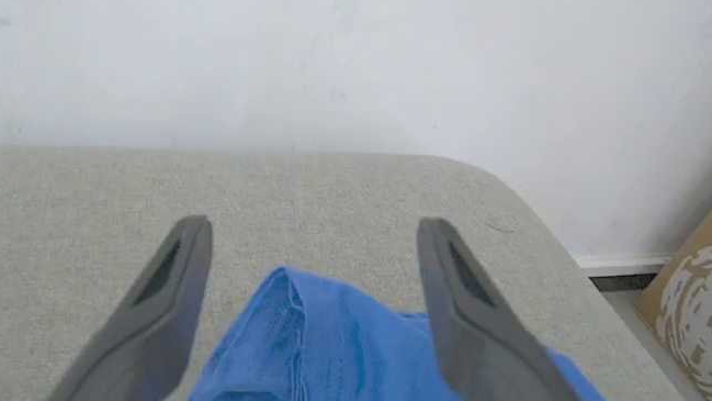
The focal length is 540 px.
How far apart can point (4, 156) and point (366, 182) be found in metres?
0.272

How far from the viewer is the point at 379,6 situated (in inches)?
20.22

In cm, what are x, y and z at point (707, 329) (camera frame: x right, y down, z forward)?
(49.2, 17.9, 80.2)

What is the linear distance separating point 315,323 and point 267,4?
1.146 feet

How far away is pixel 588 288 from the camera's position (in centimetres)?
41.9

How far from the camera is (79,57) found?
474mm

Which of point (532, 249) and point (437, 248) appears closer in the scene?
point (437, 248)

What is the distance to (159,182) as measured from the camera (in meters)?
0.377

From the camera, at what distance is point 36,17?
439mm

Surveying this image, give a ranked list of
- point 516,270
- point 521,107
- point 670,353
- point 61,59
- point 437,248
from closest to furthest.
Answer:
point 437,248
point 516,270
point 61,59
point 521,107
point 670,353

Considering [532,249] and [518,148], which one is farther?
[518,148]

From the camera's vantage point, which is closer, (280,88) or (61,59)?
(61,59)

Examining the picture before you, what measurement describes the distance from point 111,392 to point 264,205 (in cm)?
31.5

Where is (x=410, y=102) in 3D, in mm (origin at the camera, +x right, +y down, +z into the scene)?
(60, -109, 604)

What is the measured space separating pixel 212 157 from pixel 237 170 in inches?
0.98

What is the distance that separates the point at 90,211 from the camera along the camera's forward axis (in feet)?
1.099

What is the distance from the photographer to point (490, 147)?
681 mm

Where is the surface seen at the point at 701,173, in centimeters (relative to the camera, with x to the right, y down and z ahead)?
(50.2, -4.1, 81.8)

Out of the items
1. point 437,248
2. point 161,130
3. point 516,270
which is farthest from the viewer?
point 161,130

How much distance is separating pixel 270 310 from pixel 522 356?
0.612ft

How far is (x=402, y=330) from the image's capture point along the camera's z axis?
242 millimetres

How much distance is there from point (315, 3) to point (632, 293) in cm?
75.8

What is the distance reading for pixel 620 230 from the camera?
2.849ft
